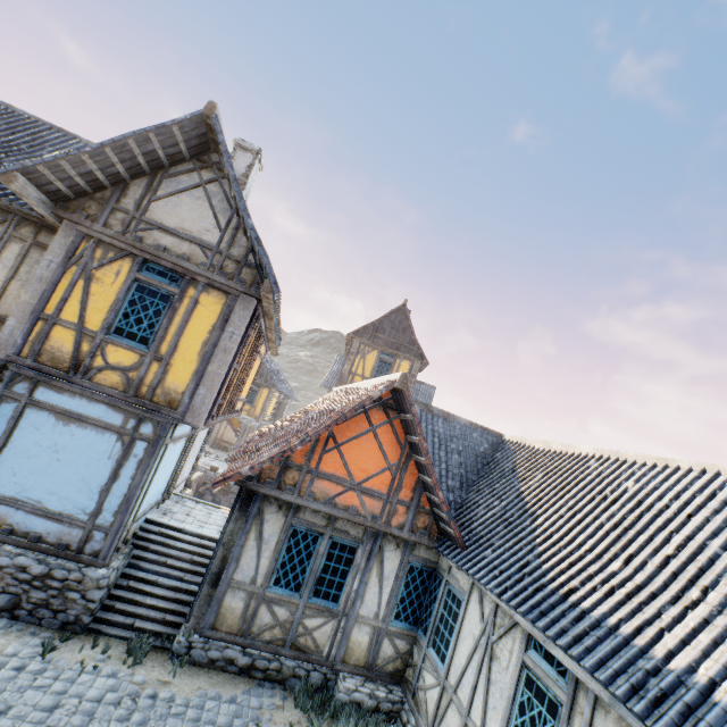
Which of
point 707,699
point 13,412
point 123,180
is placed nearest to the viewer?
point 707,699

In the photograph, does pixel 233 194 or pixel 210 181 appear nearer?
pixel 233 194

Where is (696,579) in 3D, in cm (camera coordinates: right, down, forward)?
(400, 260, 436)

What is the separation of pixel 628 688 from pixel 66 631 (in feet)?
27.1

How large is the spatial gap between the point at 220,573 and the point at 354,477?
3204 mm

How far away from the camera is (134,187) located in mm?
7750

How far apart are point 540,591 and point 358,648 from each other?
4376 mm

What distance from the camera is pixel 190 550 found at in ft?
27.7

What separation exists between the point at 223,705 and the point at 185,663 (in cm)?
111

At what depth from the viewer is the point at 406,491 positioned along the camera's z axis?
764cm

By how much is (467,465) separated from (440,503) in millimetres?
2837

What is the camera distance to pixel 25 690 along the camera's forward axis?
5207 millimetres

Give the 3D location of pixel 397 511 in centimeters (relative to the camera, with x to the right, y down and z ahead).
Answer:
(70, 308, 755)

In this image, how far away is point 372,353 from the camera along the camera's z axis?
2086cm

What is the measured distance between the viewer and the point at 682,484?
5719mm

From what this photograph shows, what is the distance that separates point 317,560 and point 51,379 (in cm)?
632

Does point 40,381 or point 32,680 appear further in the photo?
point 40,381

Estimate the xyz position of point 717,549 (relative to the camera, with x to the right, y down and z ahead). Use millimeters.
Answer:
(4399, 2309, 4520)

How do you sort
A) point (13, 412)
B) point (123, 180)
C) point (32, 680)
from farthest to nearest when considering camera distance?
1. point (123, 180)
2. point (13, 412)
3. point (32, 680)

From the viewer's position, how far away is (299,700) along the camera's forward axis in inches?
263

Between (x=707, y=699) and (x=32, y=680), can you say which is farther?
(x=32, y=680)

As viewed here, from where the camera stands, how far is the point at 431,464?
7.07m

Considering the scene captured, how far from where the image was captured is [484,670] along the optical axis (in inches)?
229
